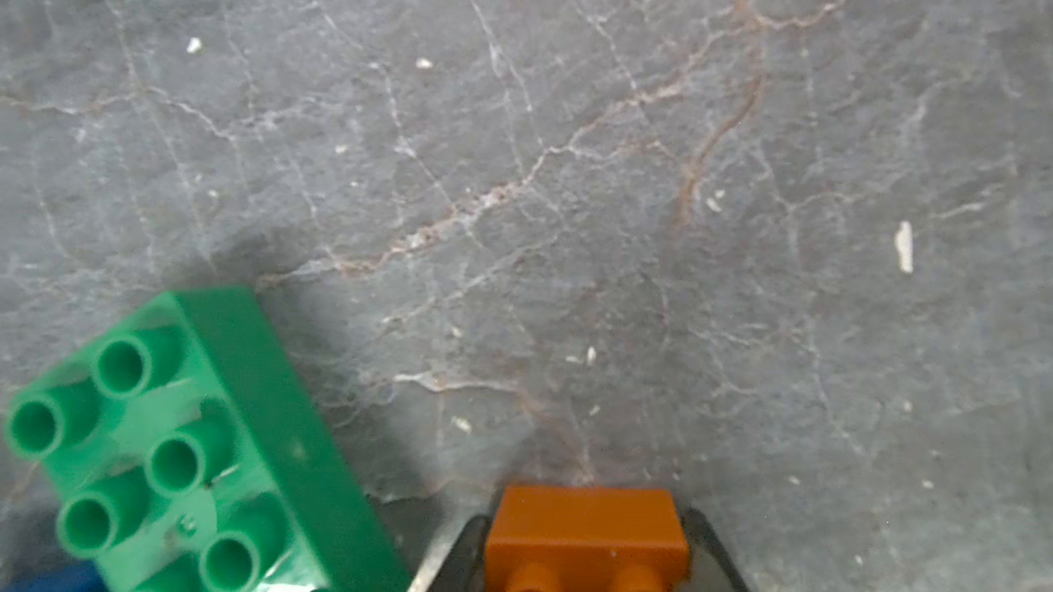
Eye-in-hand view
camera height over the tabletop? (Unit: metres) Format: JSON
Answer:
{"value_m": 0.099}
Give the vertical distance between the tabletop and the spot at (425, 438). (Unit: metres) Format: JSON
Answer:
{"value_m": 0.000}
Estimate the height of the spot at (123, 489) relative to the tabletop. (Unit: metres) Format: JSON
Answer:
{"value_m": 0.021}
